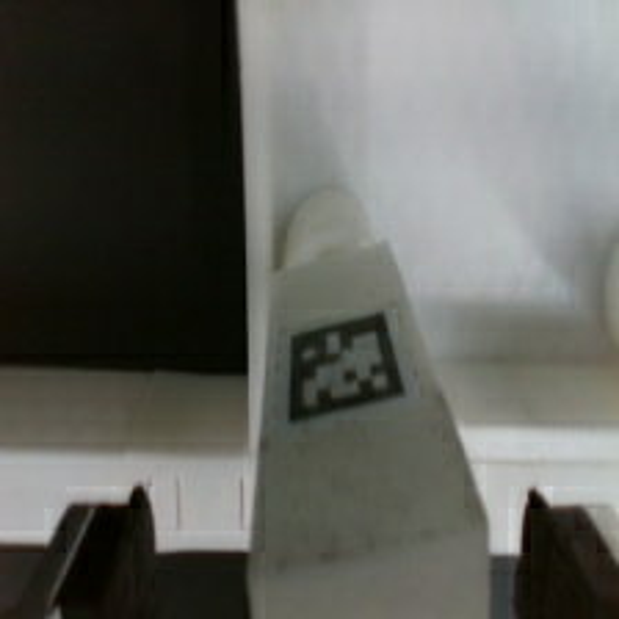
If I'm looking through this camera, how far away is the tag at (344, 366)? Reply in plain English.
The tag at (344, 366) sits 8.6 centimeters from the camera.

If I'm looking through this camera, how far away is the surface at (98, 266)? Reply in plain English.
The surface at (98, 266) sits 15.2 centimeters from the camera.

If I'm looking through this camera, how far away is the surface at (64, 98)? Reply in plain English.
The surface at (64, 98) sits 13.9 centimeters from the camera.

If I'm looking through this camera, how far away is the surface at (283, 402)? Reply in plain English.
The surface at (283, 402) sits 8.3 centimeters from the camera.

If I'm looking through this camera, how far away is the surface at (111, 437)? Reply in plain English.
The surface at (111, 437) sits 14.0 centimeters from the camera.

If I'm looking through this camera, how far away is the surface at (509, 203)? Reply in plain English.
The surface at (509, 203) sits 15.1 centimeters from the camera.

